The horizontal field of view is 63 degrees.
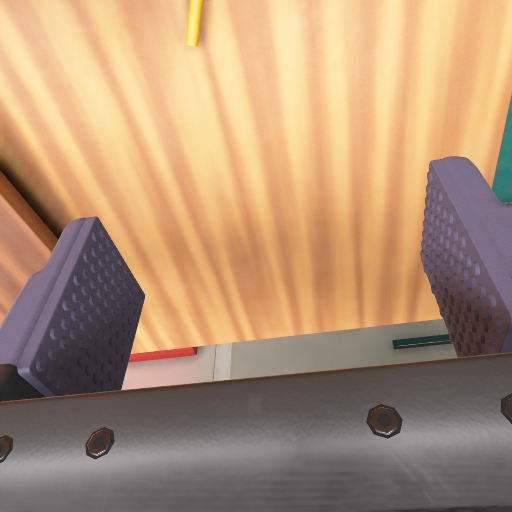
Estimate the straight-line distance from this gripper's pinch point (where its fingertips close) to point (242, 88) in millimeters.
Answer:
333

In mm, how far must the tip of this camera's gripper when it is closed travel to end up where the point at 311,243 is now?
444

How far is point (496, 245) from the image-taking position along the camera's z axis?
85mm

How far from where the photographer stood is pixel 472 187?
0.099m

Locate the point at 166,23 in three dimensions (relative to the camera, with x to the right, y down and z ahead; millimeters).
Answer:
(-81, -211, 381)

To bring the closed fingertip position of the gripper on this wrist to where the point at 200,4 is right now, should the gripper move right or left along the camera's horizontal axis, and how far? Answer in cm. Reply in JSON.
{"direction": "left", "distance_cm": 5.1}

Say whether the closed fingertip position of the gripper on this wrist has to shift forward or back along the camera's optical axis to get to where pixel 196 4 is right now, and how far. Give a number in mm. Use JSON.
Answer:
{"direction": "forward", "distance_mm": 228}

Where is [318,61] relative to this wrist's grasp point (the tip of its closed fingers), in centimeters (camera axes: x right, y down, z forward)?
(5.7, -18.0, 27.2)

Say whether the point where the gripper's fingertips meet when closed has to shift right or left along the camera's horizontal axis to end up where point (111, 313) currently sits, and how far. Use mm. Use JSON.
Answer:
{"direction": "left", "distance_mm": 46}

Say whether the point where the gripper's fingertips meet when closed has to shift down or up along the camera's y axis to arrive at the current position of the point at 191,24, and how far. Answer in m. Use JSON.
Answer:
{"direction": "up", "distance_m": 0.198}

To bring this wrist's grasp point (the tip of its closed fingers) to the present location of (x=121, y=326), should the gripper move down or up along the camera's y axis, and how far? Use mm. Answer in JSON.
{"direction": "down", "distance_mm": 28}

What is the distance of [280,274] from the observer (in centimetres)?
61.3

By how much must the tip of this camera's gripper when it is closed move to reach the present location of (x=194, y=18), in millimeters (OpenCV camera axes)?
(-57, -201, 236)

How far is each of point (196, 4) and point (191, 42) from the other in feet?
0.103

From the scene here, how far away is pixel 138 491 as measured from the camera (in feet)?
0.194

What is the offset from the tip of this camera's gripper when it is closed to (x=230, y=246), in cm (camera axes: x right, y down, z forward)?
(-3.8, -0.7, 44.4)

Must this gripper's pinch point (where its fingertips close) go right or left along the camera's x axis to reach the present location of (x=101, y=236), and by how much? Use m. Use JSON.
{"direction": "left", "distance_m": 0.049}

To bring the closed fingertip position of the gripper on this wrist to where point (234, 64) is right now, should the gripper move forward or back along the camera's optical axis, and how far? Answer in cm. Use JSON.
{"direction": "forward", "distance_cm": 27.4}
